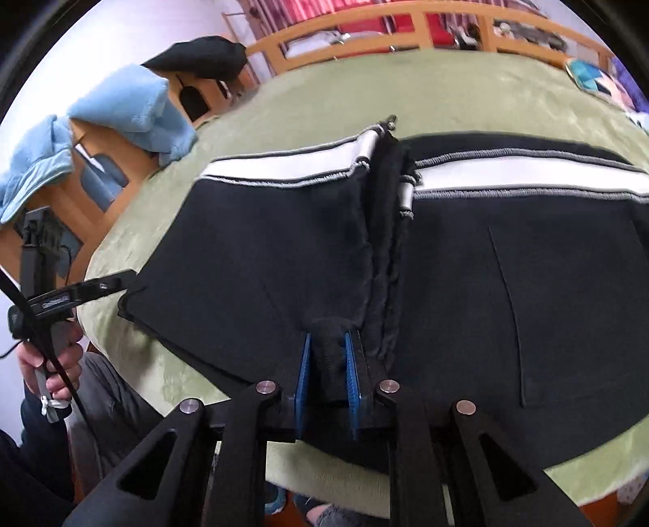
- more distant: the pants seen at (506,283) or the point at (258,282): the point at (258,282)
- farther of the point at (487,191) and the point at (203,135): the point at (203,135)
- distance camera to the point at (351,353): 10.1 cm
- deeper of the point at (366,115) and the point at (347,228): the point at (366,115)
